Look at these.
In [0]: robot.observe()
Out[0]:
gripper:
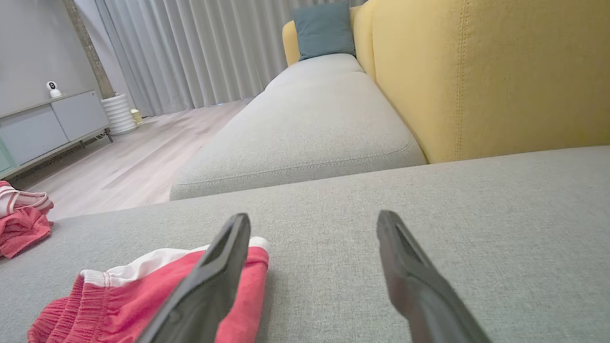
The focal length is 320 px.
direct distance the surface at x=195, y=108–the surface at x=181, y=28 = 87 cm
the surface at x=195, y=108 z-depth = 391 cm
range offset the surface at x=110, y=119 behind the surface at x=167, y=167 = 120 cm
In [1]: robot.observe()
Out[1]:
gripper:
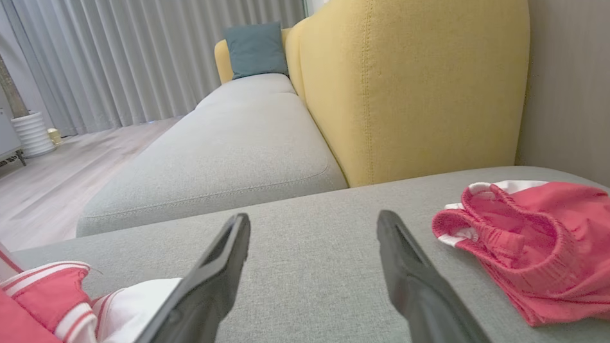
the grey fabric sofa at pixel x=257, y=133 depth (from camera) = 84 cm
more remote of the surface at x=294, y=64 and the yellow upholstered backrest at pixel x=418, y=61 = the surface at x=294, y=64
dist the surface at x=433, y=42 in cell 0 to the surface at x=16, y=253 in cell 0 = 72 cm
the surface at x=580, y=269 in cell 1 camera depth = 19 cm
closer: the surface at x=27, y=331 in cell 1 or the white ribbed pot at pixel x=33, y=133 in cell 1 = the surface at x=27, y=331 in cell 1
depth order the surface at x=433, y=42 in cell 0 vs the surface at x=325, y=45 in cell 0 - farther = the surface at x=325, y=45 in cell 0
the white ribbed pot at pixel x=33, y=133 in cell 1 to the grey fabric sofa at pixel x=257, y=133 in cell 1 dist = 309 cm
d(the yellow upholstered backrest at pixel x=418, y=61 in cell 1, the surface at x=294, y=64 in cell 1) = 143 cm
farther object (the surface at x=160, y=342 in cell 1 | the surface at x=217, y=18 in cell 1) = the surface at x=217, y=18 in cell 1
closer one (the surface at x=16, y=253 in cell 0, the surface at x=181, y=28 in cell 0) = the surface at x=16, y=253 in cell 0
